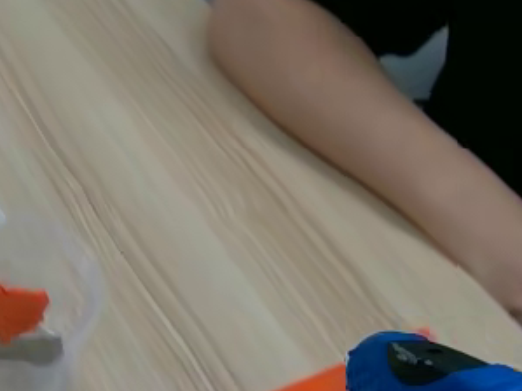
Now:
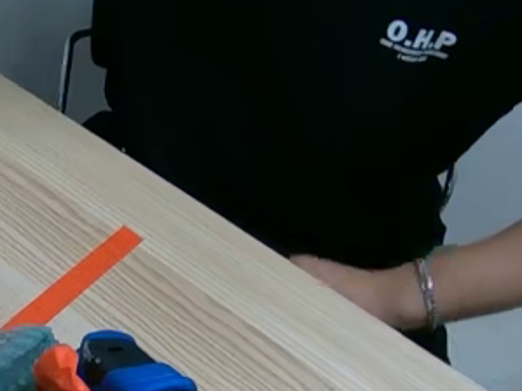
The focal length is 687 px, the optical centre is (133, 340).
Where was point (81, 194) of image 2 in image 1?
[383, 277]
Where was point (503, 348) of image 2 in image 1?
out of view
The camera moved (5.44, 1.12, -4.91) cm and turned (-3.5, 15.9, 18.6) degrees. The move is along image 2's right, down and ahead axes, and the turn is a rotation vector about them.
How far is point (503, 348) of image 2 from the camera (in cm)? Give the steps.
Same point in image 1: out of view, so can't triangulate
Depth ≈ 139.7 cm
